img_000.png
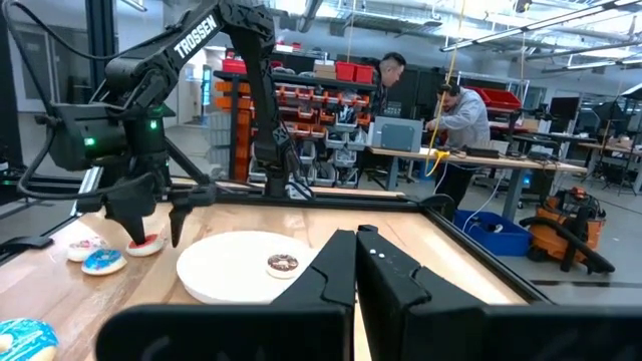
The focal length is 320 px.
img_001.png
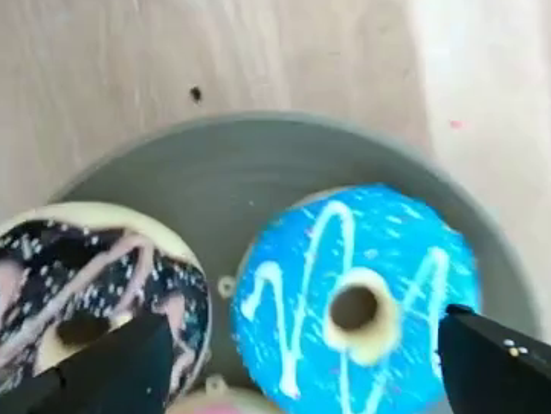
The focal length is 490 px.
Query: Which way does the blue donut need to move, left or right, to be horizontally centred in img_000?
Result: Right
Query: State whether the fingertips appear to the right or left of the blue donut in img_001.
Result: Left
